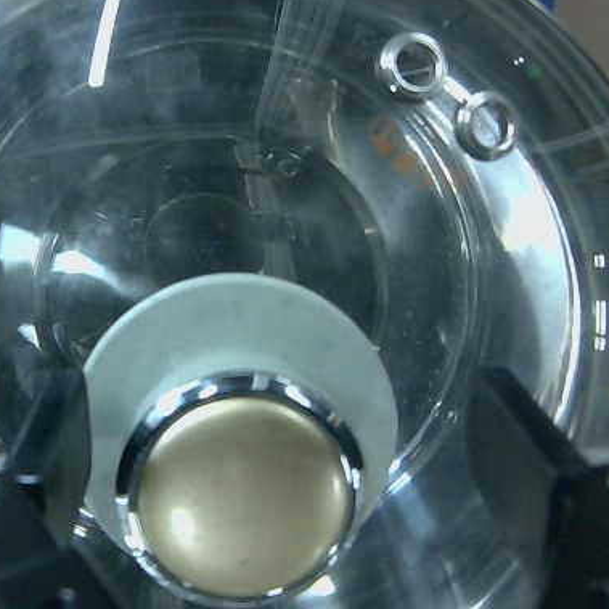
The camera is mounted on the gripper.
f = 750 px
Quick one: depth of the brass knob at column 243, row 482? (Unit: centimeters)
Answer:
I'd say 13 cm.
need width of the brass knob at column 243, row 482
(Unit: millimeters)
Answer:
Looks like 37 mm.
